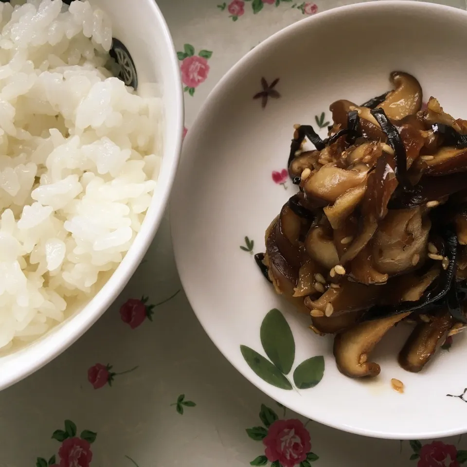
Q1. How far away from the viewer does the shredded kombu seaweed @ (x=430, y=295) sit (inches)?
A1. I'd estimate 9.4 inches.

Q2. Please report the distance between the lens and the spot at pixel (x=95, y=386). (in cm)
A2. Estimated at 27.1 centimetres.

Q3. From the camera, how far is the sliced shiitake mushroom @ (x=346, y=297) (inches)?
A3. About 9.5 inches from the camera.

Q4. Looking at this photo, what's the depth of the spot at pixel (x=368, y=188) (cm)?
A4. The spot at pixel (x=368, y=188) sits about 21.9 centimetres away.

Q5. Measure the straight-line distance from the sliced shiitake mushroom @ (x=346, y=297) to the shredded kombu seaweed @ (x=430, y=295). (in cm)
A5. I get 2.9 centimetres.

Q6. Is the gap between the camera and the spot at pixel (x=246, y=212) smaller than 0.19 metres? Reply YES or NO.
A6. NO

